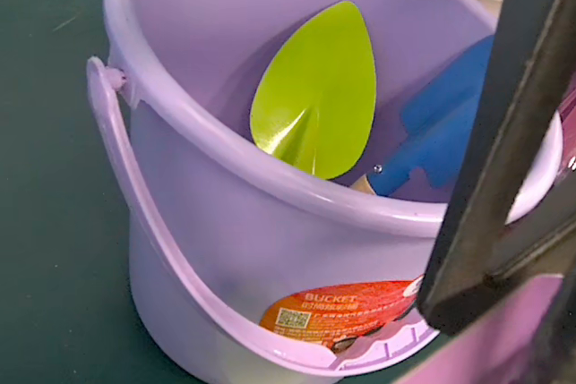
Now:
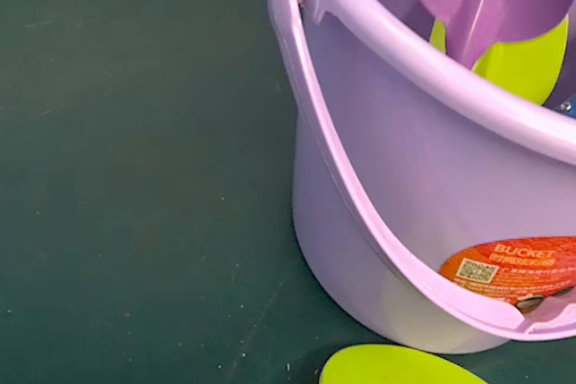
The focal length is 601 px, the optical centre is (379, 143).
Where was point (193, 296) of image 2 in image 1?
[21, 367]
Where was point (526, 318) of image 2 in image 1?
[338, 357]
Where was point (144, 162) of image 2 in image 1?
out of view
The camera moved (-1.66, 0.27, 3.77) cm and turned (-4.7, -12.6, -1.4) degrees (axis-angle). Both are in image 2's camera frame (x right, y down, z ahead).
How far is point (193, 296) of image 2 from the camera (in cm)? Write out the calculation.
Match in image 1: (21, 367)
Lens distortion: small, but non-square pixels can throw off triangulation
Depth ≈ 28.3 cm
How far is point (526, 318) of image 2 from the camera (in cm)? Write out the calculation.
Match in image 1: (338, 357)
Lens distortion: small, but non-square pixels can throw off triangulation
Depth ≈ 22.7 cm
